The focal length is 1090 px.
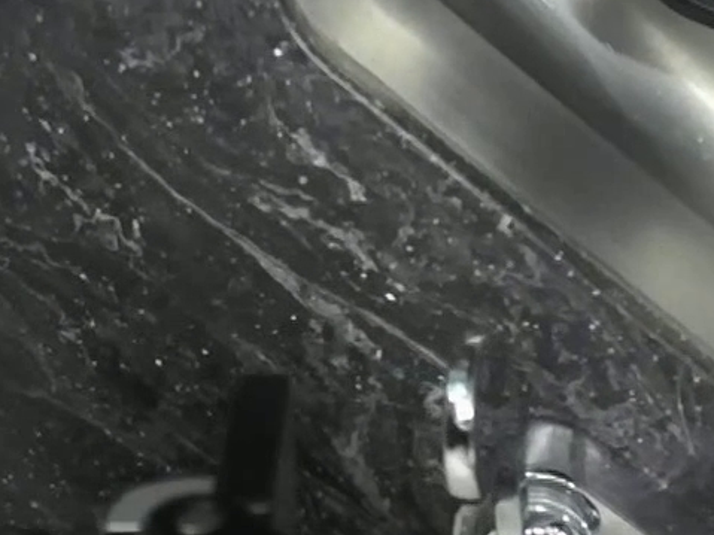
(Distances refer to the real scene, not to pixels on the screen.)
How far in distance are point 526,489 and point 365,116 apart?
10.2 cm

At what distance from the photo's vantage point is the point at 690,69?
370 mm

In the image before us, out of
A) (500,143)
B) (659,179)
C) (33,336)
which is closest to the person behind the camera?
(500,143)

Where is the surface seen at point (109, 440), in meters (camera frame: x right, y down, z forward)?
(-0.069, 0.048, 0.306)

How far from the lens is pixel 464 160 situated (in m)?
0.266

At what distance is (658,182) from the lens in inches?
14.18

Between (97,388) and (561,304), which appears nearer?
(561,304)

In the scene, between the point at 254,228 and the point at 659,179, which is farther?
the point at 659,179

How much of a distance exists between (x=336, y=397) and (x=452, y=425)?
0.033 m

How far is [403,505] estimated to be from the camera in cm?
31.5

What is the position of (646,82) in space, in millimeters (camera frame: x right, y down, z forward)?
(99, -63, 370)

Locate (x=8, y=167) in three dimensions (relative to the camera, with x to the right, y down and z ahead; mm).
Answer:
(-92, -26, 293)

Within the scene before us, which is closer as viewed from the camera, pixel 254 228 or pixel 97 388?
pixel 254 228

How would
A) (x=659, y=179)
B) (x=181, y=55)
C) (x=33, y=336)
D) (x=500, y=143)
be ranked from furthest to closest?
1. (x=659, y=179)
2. (x=33, y=336)
3. (x=500, y=143)
4. (x=181, y=55)

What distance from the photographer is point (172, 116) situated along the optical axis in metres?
0.276

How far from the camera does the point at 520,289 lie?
0.904 ft

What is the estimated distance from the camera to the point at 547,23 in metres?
0.361

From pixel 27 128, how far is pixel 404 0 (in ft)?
0.383

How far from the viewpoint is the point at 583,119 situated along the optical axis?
0.358 metres

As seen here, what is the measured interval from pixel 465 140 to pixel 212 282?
0.079m

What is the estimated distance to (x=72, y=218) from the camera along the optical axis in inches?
11.66

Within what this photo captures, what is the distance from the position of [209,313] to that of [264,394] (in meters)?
0.157

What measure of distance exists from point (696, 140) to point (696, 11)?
6.5 cm
